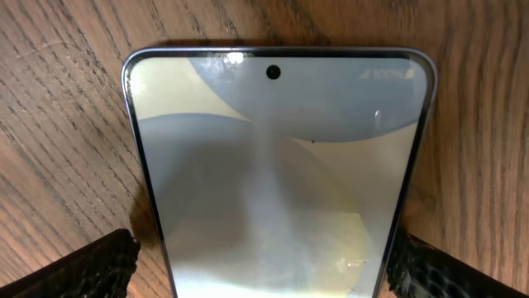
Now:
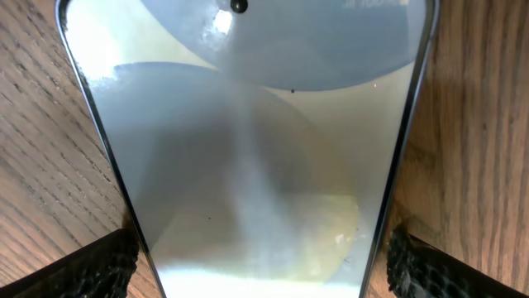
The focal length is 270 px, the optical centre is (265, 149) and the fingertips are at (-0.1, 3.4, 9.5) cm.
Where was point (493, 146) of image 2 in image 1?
[488, 190]
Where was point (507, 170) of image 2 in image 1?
[501, 213]
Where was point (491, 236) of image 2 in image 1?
[489, 272]
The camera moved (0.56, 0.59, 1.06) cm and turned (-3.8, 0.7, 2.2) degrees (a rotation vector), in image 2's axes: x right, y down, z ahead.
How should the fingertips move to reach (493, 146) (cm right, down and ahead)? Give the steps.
Match in image 1: (488, 190)
Lens distortion: small, but the shift is too small to rely on once the turn is undone
Depth: about 7.6 cm
Right of the camera = (x - centre x) * depth / focal length = (493 - 265) * 7.6 / 270 = 6.4 cm
Down from the camera = (y - centre y) * depth / focal length = (146 - 149) * 7.6 / 270 = -0.1 cm
Offset = (right, down, depth) - fingertips = (6.4, -0.1, 7.6) - (-0.1, 3.4, 9.5) = (6.5, -3.5, -1.9) cm
Between the fingers? no
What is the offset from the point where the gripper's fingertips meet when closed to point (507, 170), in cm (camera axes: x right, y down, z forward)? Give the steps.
Match in image 1: (501, 213)
Lens distortion: small
Without the rotation = (501, 213) rotated by (3.8, -0.7, -2.2) degrees = (494, 185)
Parallax in y = 185 - 170 = 15 px
Pixels from centre = 185 - 149 = 36 px
Depth = (focal length * move down - pixels from centre * move ahead) / parallax = (270 * 0.59 - 36 * 1.06) / 15 = (159.3 - 38.16) / 15 = 121.14 / 15 = 8.1 cm
Right of the camera = (x - centre x) * depth / focal length = (507 - 265) * 8.1 / 270 = 7.3 cm
Down from the camera = (y - centre y) * depth / focal length = (170 - 149) * 8.1 / 270 = 0.6 cm
Offset = (right, down, depth) - fingertips = (7.3, 0.6, 8.1) - (-0.1, 3.4, 9.5) = (7.4, -2.8, -1.4) cm
Between the fingers? no
